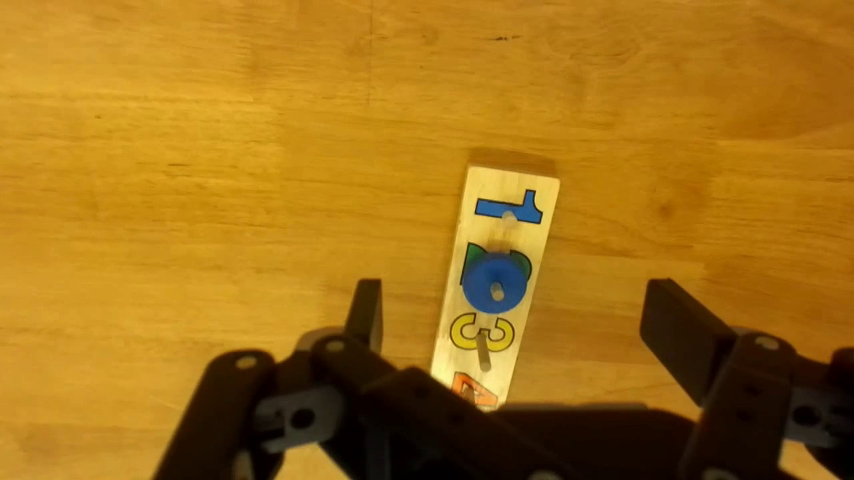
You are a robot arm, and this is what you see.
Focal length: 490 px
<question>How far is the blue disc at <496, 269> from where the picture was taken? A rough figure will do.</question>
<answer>29 centimetres</answer>
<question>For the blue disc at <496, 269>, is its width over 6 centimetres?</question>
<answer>no</answer>
